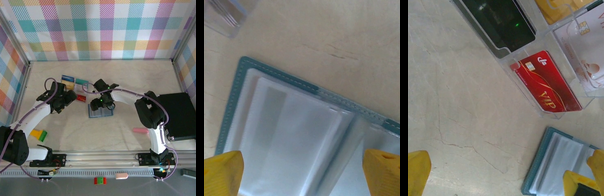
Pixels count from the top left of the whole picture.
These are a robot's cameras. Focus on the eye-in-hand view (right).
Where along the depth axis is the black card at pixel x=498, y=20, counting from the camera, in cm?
About 15.3 cm from the camera.
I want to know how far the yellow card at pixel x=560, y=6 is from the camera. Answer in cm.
The depth is 14.6 cm.
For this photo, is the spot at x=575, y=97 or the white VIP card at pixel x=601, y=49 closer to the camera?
The white VIP card at pixel x=601, y=49, by the look of it.
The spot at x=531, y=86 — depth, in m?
Roughly 0.201 m.
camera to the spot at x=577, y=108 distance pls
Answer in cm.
18.8 cm, roughly.
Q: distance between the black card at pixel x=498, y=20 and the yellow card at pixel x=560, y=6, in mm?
Somewhere around 58 mm.
